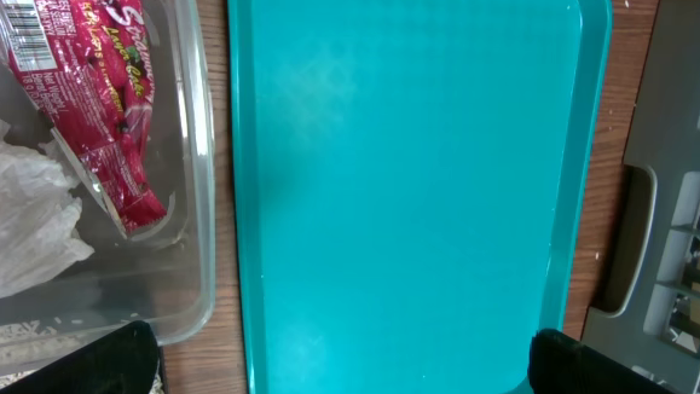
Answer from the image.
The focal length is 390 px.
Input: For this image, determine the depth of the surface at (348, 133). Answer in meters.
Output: 0.289
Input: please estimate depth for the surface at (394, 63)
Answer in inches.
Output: 11.4
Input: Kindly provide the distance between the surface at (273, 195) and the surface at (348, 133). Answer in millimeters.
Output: 70
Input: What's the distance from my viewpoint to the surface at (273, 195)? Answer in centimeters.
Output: 28.0
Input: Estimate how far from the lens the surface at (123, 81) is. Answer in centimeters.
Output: 21.9
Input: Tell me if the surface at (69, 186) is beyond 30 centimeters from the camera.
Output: Nope
